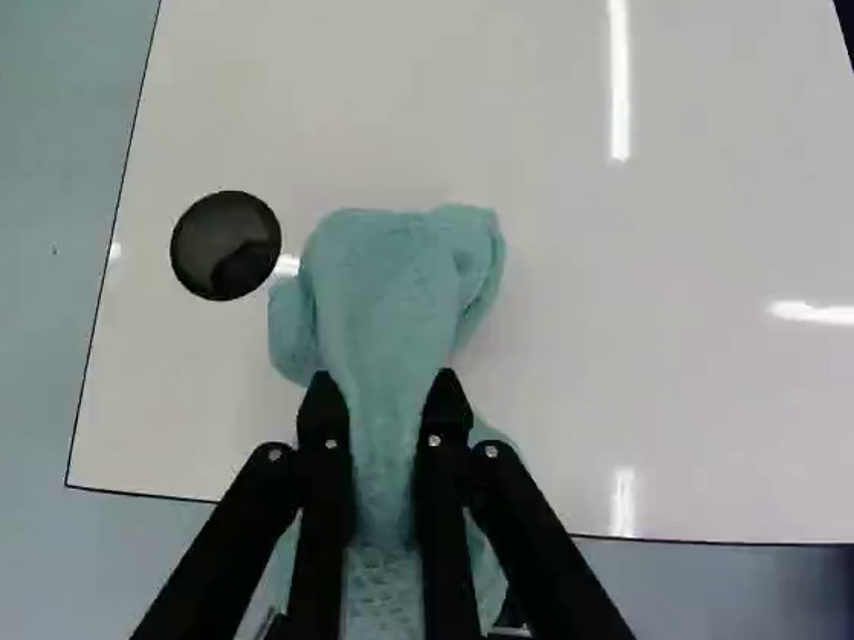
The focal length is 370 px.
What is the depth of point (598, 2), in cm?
30.1
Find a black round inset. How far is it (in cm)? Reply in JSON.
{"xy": [226, 246], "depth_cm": 28.5}
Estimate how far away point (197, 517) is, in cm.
94.5
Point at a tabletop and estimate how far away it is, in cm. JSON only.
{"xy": [562, 112], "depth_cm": 28.7}
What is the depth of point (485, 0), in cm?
30.8
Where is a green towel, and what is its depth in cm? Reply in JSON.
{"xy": [391, 290], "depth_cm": 13.2}
